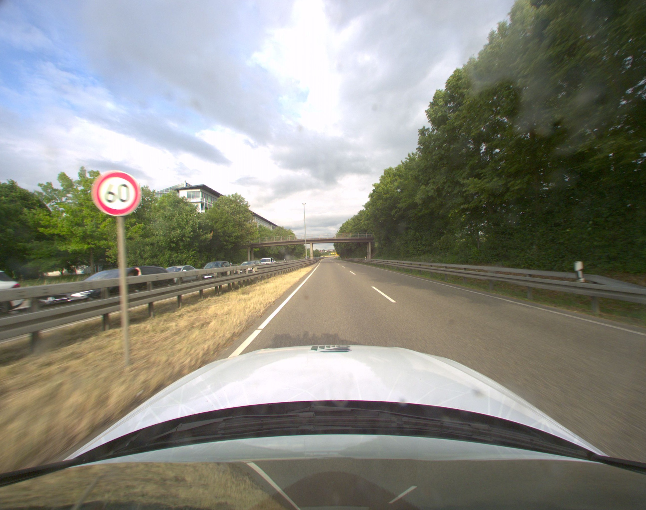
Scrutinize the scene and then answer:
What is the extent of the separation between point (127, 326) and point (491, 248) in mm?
17943

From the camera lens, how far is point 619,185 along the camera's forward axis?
8.50 metres

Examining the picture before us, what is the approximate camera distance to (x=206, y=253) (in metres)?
38.8

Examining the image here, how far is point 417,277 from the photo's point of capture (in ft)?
52.2

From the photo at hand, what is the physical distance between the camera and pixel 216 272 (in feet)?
34.0

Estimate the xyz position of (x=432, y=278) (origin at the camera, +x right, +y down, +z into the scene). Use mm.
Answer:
(6479, 1532, 14940)

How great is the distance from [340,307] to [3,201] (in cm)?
4091

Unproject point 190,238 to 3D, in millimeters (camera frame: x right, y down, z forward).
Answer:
(-19291, -2093, 34003)

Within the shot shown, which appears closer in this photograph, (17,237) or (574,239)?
(574,239)

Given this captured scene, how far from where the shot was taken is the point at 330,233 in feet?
186

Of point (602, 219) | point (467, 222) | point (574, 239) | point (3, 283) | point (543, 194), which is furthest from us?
point (467, 222)

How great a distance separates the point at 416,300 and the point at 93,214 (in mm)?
33711

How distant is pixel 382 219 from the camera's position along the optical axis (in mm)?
33404

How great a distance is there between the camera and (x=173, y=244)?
32.1 meters

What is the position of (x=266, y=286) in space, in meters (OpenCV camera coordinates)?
(-3.06, 1.65, 12.05)

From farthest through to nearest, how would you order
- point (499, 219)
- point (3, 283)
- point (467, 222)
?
point (467, 222) > point (499, 219) > point (3, 283)

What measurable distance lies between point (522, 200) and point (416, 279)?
6.95 metres

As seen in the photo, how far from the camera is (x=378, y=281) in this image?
14178 mm

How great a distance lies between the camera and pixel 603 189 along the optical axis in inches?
355

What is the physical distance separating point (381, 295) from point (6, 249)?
131ft

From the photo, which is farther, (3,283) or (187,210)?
(187,210)

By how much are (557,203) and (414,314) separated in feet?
34.9

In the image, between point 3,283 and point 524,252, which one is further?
point 524,252
